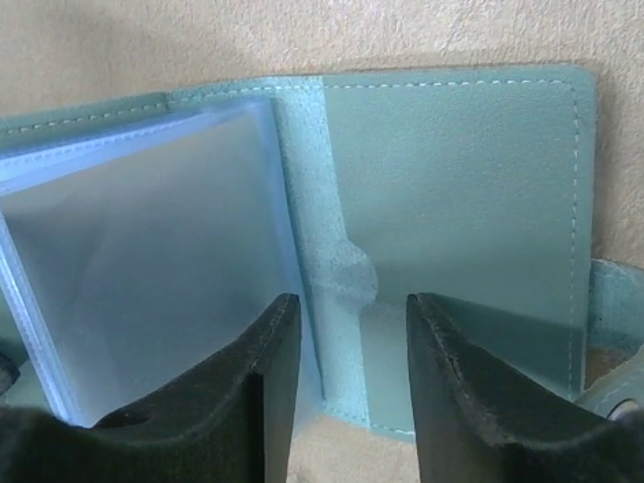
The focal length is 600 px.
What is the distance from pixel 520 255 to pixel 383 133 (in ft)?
0.135

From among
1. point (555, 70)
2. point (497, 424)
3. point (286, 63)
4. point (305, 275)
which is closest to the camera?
point (497, 424)

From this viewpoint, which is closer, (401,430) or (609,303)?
(609,303)

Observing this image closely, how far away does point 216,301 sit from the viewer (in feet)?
0.474

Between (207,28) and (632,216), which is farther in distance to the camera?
(207,28)

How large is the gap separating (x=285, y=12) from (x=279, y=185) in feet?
0.135

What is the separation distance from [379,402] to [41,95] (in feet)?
0.462

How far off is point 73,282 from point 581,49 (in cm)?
10.9

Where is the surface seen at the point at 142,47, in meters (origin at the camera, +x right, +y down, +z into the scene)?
(-0.048, -0.052, 0.163)

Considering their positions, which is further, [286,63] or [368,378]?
[368,378]

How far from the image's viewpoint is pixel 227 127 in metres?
0.139

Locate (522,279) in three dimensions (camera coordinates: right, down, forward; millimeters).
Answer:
(45, 9, 131)

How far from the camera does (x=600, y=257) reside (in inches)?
4.86

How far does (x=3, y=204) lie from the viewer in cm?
11.1

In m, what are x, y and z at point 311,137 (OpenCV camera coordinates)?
(-0.002, -0.025, 0.144)

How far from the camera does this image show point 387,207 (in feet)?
0.465

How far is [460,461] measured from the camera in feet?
0.229

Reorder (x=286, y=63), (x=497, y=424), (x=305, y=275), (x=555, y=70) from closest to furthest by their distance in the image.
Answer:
1. (x=497, y=424)
2. (x=555, y=70)
3. (x=286, y=63)
4. (x=305, y=275)

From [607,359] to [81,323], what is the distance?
0.377 feet

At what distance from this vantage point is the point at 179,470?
0.051 metres

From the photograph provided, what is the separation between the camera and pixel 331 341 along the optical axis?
0.169 m

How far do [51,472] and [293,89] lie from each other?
0.118 metres

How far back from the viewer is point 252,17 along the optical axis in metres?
0.142
